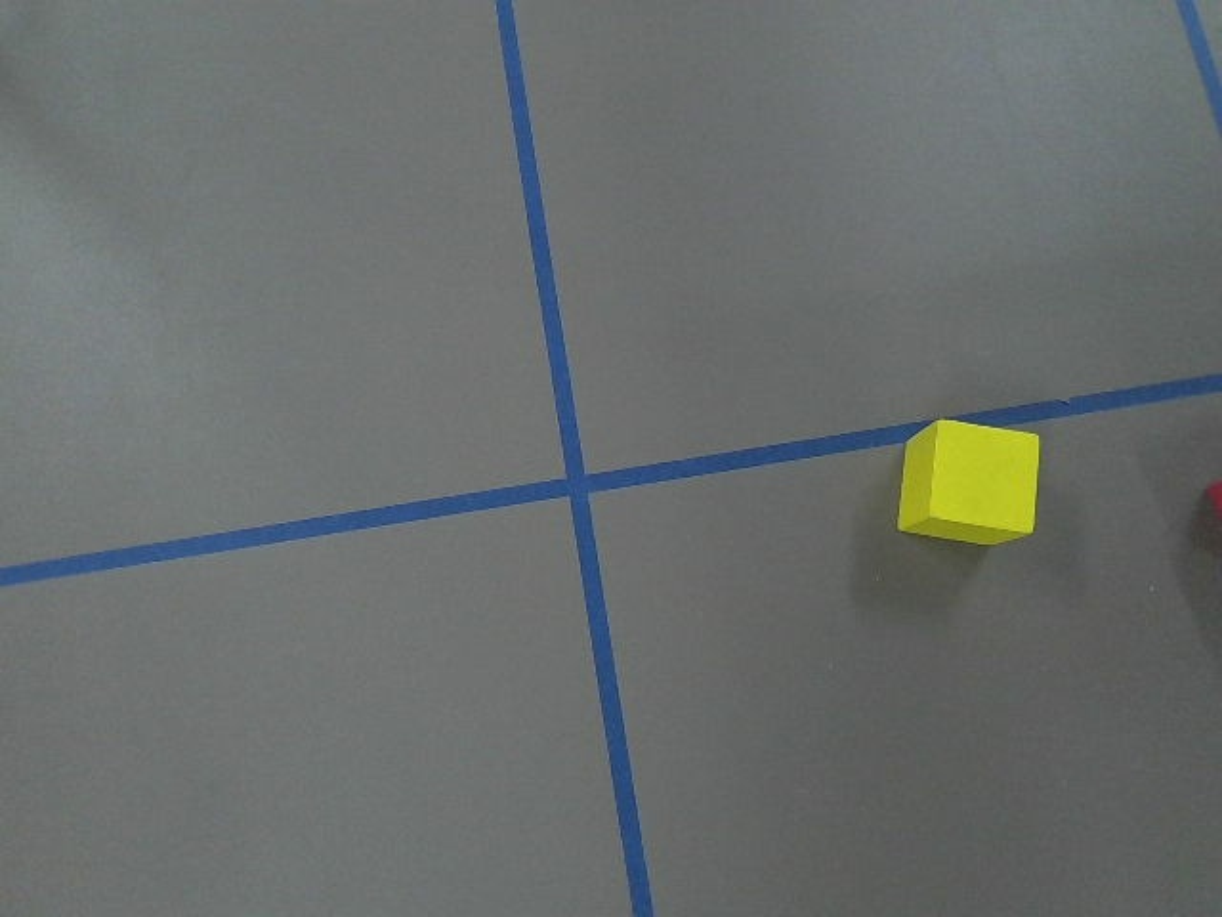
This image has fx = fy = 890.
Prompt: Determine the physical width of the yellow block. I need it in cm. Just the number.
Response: 6.5

